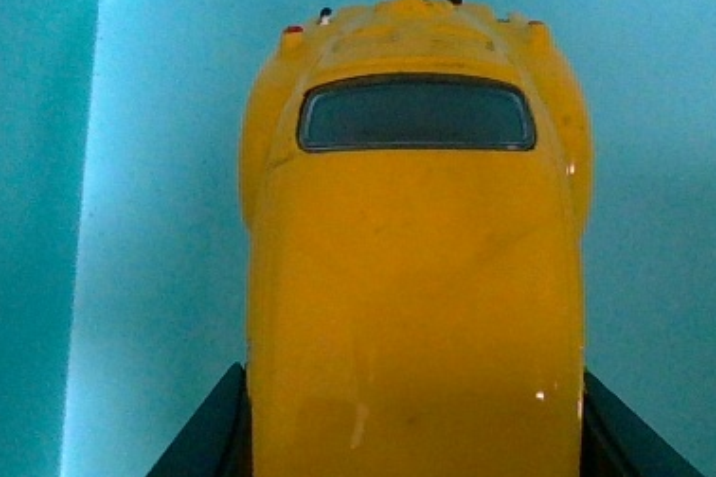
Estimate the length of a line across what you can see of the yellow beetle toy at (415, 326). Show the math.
Physical size: about 3.5 cm
Edge pixels: (247, 325), (584, 329)
Size in the image = sqrt((584 - 247)^2 + (329 - 325)^2) = 337 px
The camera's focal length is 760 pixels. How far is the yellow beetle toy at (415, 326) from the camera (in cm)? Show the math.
Distance from the camera = focal length * physical size / size in the image = 760 * 3.5 / 337 = 7.9 cm
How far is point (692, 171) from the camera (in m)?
0.142
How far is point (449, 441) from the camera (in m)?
0.075
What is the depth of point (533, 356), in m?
0.076
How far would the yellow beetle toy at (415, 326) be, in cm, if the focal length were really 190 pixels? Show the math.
Distance from the camera = focal length * physical size / size in the image = 190 * 3.5 / 337 = 2.0 cm
